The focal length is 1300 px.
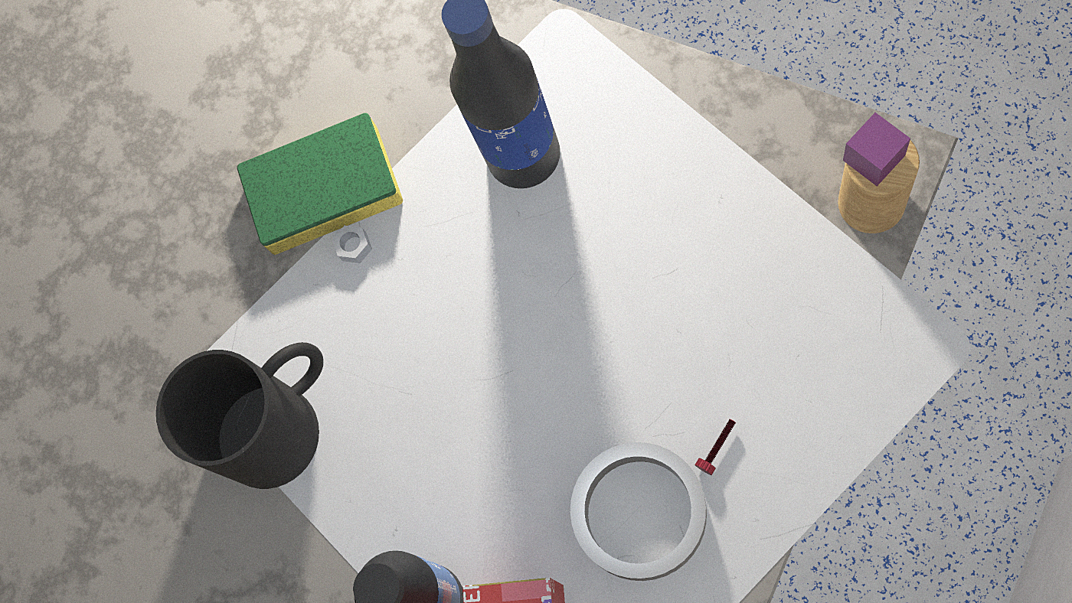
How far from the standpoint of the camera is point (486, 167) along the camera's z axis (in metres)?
1.044

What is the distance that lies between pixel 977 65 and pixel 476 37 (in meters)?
1.340

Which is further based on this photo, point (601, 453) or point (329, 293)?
point (329, 293)

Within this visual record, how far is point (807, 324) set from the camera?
96.9 centimetres

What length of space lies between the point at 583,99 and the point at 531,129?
117mm

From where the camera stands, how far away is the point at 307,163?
103.7cm

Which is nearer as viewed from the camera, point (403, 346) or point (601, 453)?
point (601, 453)

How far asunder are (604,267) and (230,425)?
1.032 ft

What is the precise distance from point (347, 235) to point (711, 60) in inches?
12.70

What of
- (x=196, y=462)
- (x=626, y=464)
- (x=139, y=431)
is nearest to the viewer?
(x=196, y=462)

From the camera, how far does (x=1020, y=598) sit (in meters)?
1.672

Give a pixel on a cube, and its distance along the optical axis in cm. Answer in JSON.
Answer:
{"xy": [876, 148], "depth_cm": 88.0}

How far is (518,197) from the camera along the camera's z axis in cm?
103.3

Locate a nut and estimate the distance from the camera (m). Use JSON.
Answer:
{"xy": [347, 236], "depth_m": 1.038}

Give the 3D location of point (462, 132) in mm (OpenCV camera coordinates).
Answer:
(-60, -137, 1056)

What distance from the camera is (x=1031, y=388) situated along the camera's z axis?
1.810m

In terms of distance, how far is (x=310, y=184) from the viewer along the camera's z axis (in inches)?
40.62

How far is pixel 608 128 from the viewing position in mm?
1038

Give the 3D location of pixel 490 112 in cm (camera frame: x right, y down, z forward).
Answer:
(-3.1, -13.1, 89.9)
